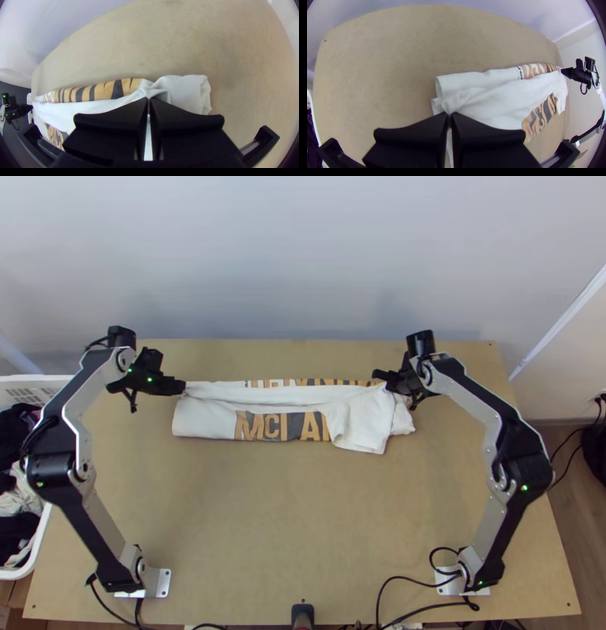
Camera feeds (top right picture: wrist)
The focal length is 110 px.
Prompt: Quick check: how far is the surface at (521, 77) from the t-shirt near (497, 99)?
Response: 0.09 metres.

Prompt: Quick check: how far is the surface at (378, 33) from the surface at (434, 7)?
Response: 0.12 metres.

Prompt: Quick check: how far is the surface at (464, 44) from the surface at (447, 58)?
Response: 0.04 metres.

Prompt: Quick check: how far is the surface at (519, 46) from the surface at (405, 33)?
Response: 0.28 metres.

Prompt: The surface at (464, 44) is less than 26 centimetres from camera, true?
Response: Yes.

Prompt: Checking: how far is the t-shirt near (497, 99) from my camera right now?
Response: 0.15 metres.

